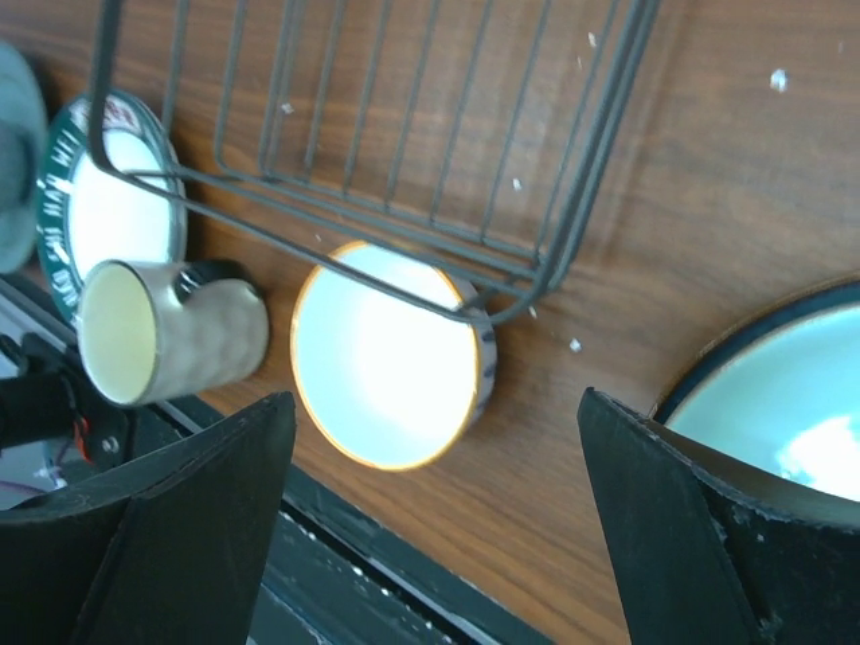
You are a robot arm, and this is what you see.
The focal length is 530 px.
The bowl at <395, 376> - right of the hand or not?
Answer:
No
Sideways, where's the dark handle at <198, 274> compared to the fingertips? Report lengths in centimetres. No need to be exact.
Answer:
Left: 13 centimetres
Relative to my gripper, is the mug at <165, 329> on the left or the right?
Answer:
Left
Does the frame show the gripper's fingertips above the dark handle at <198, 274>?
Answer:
No
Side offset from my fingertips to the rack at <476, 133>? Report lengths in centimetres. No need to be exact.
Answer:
Right: 2 centimetres
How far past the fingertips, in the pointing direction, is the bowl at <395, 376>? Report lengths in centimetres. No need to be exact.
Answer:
7 centimetres
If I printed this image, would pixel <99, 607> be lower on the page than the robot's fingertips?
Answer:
Yes
